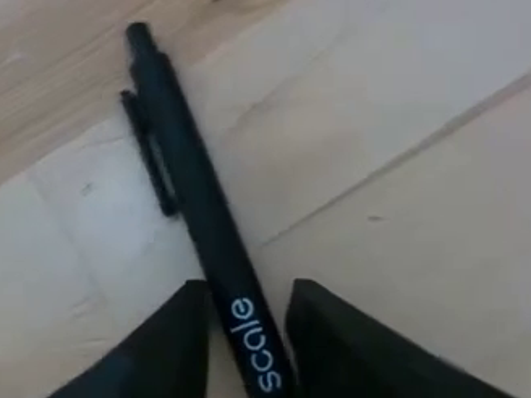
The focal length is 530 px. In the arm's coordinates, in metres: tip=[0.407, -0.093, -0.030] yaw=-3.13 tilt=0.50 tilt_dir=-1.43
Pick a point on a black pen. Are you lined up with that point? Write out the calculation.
Black pen: pixel (191, 162)
Where the gripper would land: (257, 307)
Offset right in the picture ≈ -0.011 m
Offset up in the picture ≈ 0.023 m
Picture right, in the arm's axes = (cos(yaw), sin(yaw)) = (cos(-3.13), sin(-3.13)) = (-1.000, -0.012)
Picture up, in the arm's axes = (-sin(yaw), cos(yaw)) = (0.012, -1.000)
Move = offset right × picture right + offset up × picture up = -0.011 × (-1.000, -0.012) + 0.023 × (0.012, -1.000) = (0.011, -0.023) m
Target = tip + move = (0.407, -0.093) + (0.011, -0.023) = (0.418, -0.116) m
Length of the move = √(0.011² + (-0.023)²) = 0.025 m
Lined up (within 0.02 m)? 0.025 ≥ 0.02, so no
